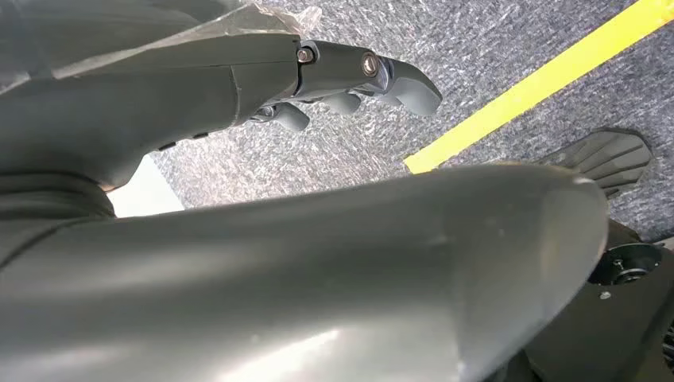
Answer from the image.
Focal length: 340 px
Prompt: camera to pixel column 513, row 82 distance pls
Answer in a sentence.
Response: From the lens, pixel column 513, row 82 is about 22.9 inches away.

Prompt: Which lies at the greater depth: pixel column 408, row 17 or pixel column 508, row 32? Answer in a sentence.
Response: As for pixel column 408, row 17 and pixel column 508, row 32, the farther away is pixel column 408, row 17.

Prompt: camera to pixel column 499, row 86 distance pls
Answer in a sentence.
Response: Looking through the camera, pixel column 499, row 86 is about 23.5 inches away.

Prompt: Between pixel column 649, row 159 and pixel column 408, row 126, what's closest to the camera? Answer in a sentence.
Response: Of pixel column 649, row 159 and pixel column 408, row 126, the one in front from the camera's view is pixel column 649, row 159.

